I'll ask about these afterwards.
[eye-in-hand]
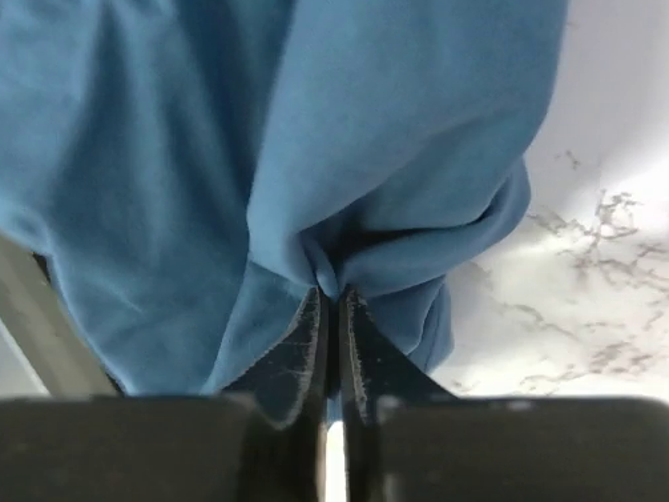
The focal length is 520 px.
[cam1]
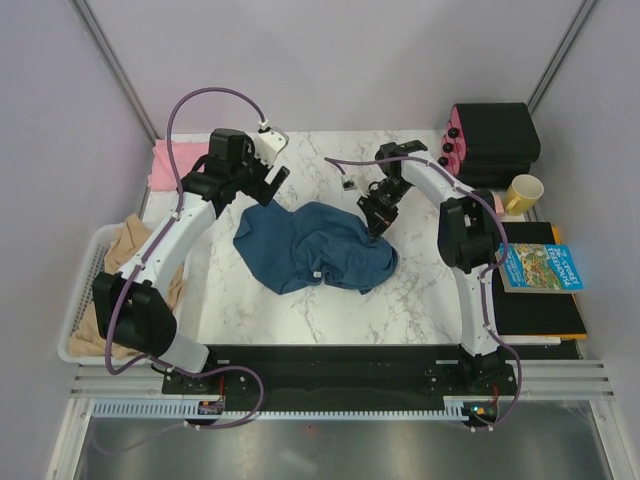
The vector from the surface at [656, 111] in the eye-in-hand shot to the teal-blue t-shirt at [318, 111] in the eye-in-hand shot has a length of 9 centimetres.
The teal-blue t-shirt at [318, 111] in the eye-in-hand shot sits 10 centimetres from the camera.
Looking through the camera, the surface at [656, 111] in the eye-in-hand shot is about 13 centimetres away.
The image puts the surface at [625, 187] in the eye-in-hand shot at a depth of 14 centimetres.
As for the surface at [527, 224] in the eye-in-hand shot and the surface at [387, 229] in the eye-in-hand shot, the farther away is the surface at [527, 224] in the eye-in-hand shot.
